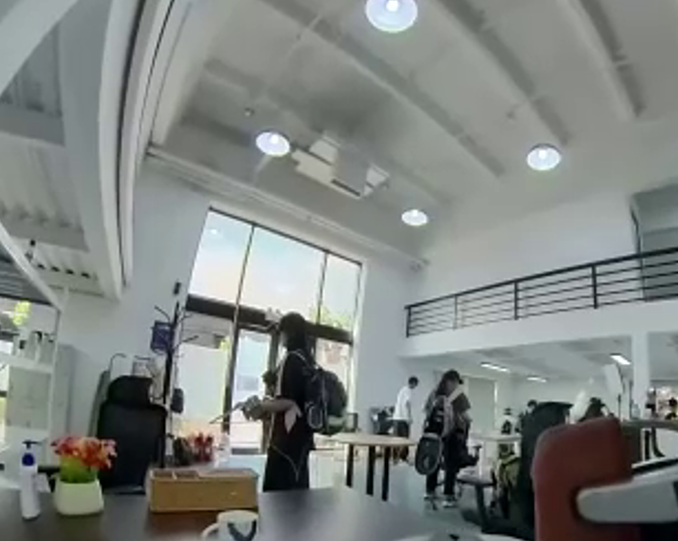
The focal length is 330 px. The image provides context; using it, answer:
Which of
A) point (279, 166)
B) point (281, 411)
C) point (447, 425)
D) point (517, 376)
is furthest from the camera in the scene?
point (279, 166)

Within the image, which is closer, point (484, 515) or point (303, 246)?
point (484, 515)

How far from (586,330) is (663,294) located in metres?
1.339

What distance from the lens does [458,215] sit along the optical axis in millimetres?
7774

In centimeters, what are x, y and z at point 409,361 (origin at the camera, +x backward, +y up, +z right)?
(-775.8, -216.7, 165.6)

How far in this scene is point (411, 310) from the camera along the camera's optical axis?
8.269 meters

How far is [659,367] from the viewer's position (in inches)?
126.72

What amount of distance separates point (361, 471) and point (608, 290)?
464.6cm

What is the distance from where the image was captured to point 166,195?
21.848ft

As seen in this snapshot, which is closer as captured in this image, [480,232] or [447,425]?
[447,425]

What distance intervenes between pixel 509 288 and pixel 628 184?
114.82 inches

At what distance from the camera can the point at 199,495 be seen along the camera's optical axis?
32.79 inches

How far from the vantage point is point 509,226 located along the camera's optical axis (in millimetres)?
6459

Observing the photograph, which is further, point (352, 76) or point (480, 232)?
point (480, 232)

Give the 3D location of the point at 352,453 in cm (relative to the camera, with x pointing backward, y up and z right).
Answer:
(-329.0, -196.2, 5.5)

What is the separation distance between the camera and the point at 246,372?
658.8 cm

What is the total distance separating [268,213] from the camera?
25.231 feet

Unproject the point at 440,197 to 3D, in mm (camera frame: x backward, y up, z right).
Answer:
(-7694, 1769, 2265)

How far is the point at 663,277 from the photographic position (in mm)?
3420

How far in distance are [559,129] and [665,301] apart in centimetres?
371.2

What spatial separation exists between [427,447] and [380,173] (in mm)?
5472

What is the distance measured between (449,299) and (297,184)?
4151 mm

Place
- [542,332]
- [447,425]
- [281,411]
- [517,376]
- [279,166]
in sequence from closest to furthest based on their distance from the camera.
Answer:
[281,411] → [447,425] → [542,332] → [517,376] → [279,166]
